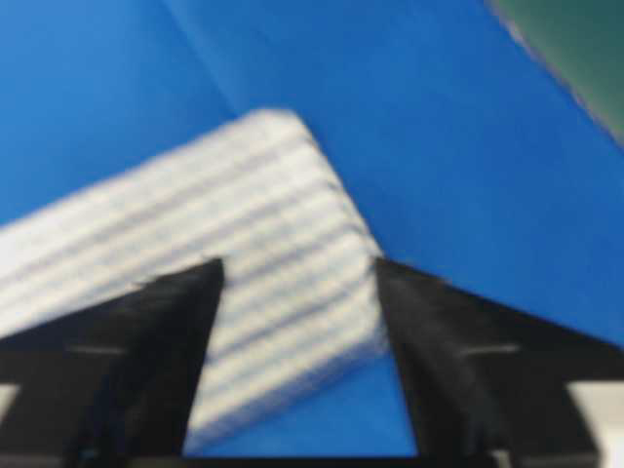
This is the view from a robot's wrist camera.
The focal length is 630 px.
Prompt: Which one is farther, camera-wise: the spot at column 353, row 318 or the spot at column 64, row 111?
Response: the spot at column 64, row 111

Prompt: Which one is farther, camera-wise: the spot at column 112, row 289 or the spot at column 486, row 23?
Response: the spot at column 486, row 23

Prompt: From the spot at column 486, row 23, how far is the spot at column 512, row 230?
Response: approximately 132 millimeters

